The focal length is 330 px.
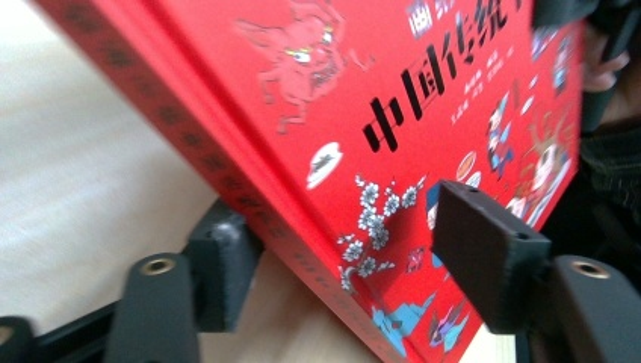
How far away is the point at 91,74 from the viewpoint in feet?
0.616

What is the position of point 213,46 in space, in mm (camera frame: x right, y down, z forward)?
(-19, -25, 60)

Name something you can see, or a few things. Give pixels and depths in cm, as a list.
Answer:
- red book (424, 91): 9.7 cm

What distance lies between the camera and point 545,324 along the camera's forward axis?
65 mm

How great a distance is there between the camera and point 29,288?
0.118m

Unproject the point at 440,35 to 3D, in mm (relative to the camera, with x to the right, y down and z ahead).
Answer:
(36, -44, 97)

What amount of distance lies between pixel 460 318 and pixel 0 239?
0.660 ft

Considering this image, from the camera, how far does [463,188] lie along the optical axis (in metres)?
0.092

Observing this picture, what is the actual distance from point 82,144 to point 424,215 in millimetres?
163

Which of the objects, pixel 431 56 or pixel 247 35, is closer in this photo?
pixel 247 35

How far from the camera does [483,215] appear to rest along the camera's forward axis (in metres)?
0.078

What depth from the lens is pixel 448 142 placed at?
0.117m

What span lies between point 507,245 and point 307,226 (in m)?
0.044

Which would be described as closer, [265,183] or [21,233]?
[265,183]

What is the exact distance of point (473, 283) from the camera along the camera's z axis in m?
0.081

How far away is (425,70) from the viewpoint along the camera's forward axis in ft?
0.315

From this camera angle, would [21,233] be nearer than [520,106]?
Yes

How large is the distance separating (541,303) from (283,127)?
64 mm
